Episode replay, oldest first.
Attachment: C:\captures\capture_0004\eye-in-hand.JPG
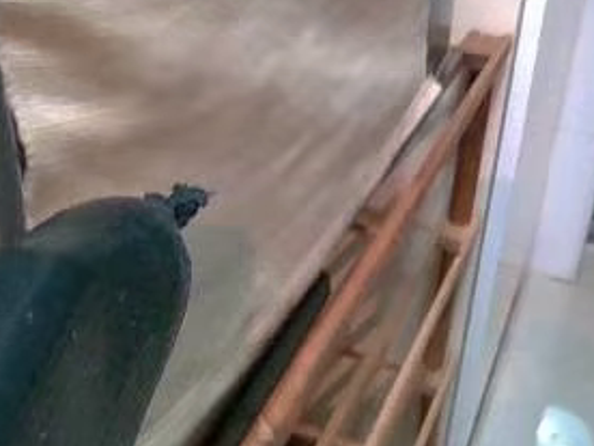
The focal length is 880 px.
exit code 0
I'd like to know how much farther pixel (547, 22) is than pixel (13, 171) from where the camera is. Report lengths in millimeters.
466 millimeters.
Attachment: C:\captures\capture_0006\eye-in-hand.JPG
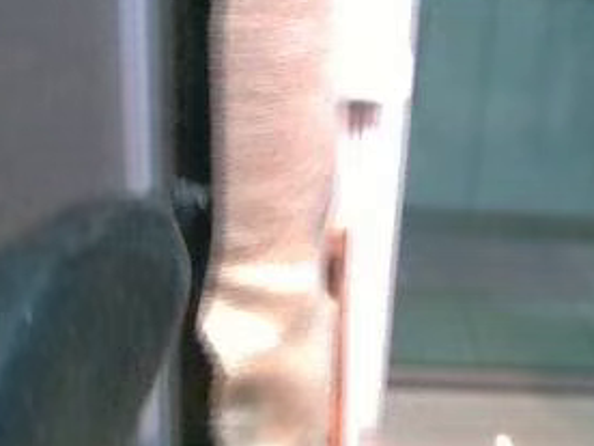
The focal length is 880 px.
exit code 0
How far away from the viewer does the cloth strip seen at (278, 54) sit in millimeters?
202 millimeters.
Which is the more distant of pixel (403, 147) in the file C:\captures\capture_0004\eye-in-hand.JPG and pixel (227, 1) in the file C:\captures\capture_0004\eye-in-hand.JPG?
Pixel (403, 147) in the file C:\captures\capture_0004\eye-in-hand.JPG.
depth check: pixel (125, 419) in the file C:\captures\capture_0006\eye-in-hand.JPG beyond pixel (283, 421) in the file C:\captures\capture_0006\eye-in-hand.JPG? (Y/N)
N.
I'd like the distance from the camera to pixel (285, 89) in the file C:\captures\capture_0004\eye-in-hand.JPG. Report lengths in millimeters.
315 millimeters.
